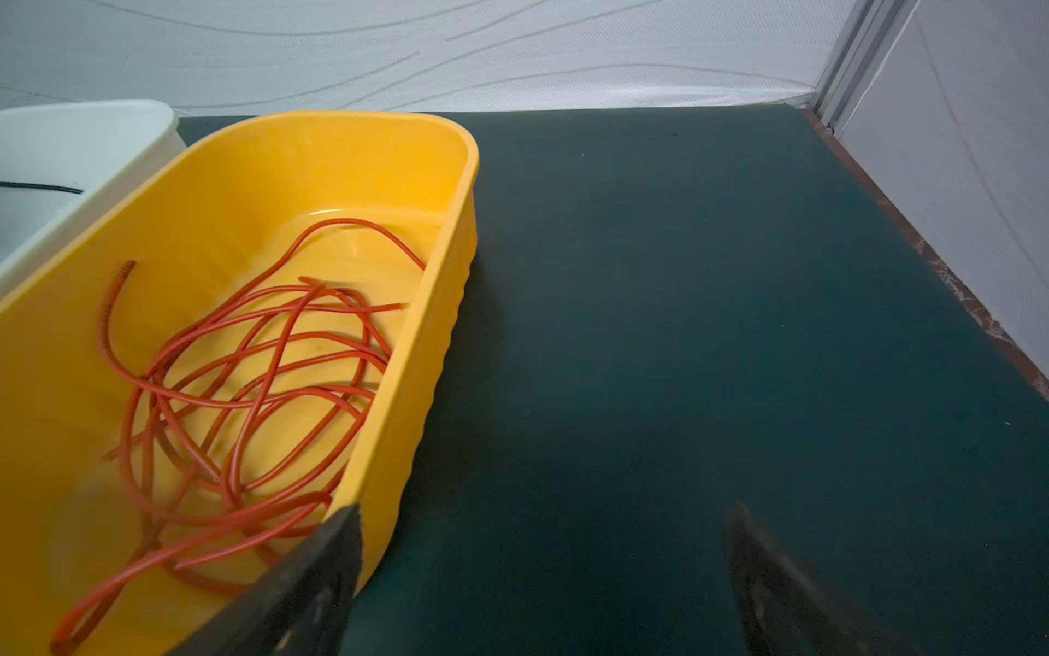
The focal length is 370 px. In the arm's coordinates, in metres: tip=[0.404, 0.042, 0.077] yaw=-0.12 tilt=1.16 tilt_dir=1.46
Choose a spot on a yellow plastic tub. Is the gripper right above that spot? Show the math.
Yellow plastic tub: at (293, 169)
Spot straight below the gripper: (542, 566)
Offset right in the image ≈ -0.162 m
Offset up in the image ≈ 0.202 m
Image right, in the arm's axes = (cos(yaw), sin(yaw)) = (cos(-0.12), sin(-0.12)) = (0.993, -0.120)
Image up, in the arm's axes = (-sin(yaw), cos(yaw)) = (0.120, 0.993)
Move = offset right × image right + offset up × image up = -0.162 × (0.993, -0.120) + 0.202 × (0.120, 0.993) = (-0.137, 0.220) m
New position = tip + move = (0.404, 0.042) + (-0.137, 0.220) = (0.267, 0.262) m
Length of the move = √((-0.137)² + 0.220²) = 0.259 m
Lined up (within 0.02 m)? 0.259 ≥ 0.02, so no
